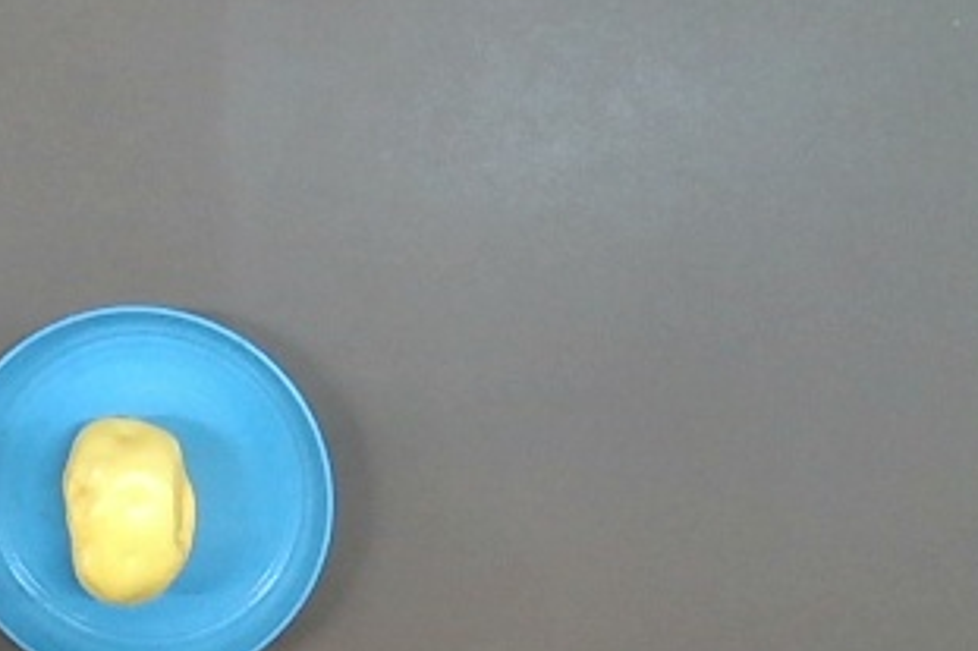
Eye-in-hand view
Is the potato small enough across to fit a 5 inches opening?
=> yes
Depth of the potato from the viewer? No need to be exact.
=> 23 inches
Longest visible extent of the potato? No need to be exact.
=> 4 inches
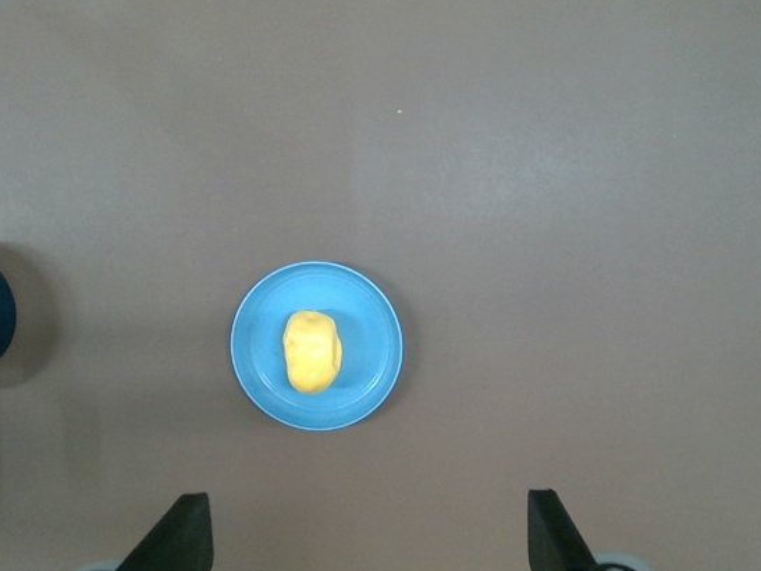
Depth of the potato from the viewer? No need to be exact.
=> 23 inches
